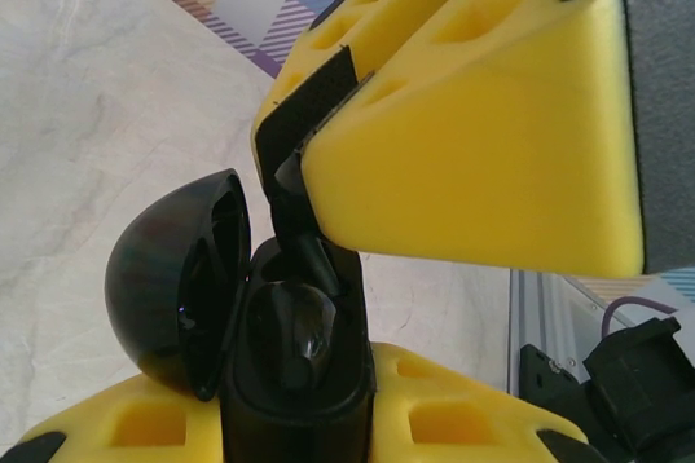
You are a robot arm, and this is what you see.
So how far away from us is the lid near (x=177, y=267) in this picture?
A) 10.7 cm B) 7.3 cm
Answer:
B)
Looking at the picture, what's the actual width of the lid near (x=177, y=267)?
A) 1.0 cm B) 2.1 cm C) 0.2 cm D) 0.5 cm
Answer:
B)
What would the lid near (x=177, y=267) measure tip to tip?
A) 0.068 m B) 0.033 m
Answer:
B)
